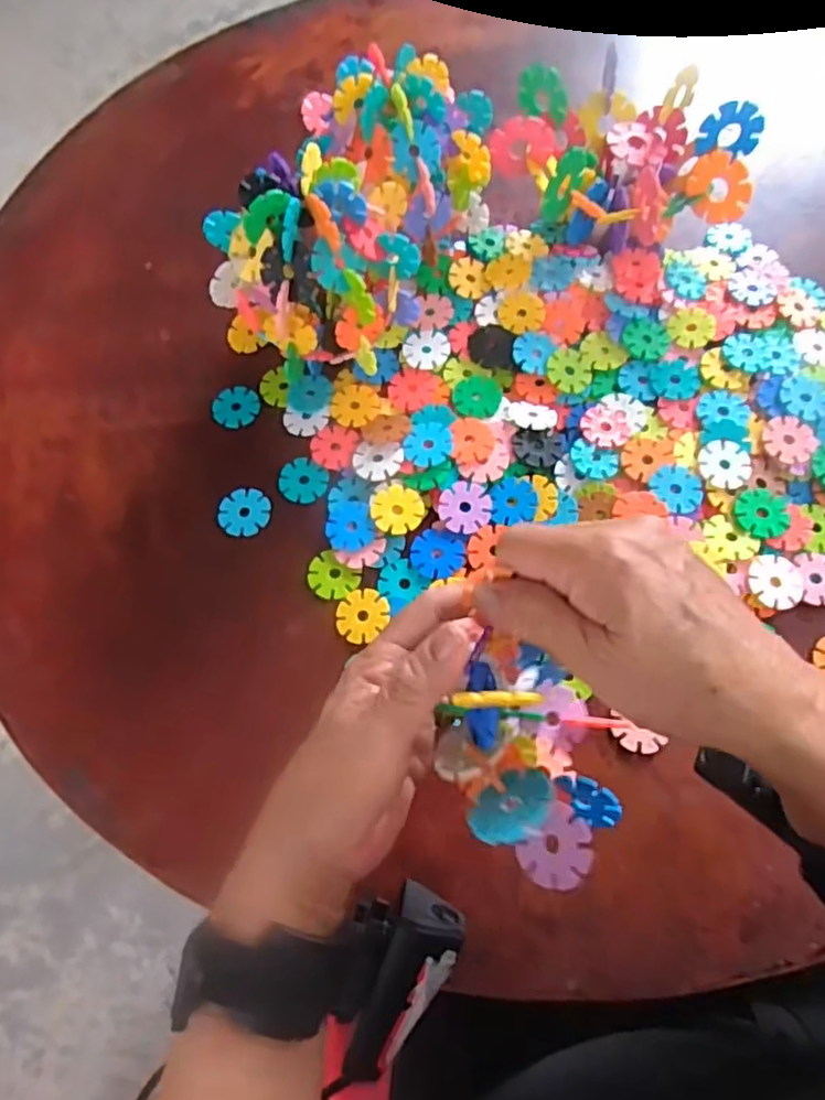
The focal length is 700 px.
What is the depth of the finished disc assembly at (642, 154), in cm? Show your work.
Opposite edges: (488, 140), (758, 140)
Real size ≈ 18.9 cm
Apparent size = 758 − 488 = 270 px
Distance = focal length × real size ÷ apparent size = 700 × 18.9 ÷ 270 = 49.0 cm
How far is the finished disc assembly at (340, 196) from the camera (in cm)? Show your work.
Opposite edges: (447, 68), (230, 344)
Real size ≈ 21.9 cm
Apparent size = √((447 − 230)² + (344 − 68)²) = 351 px
Distance = focal length × real size ÷ apparent size = 700 × 21.9 ÷ 351 = 43.7 cm
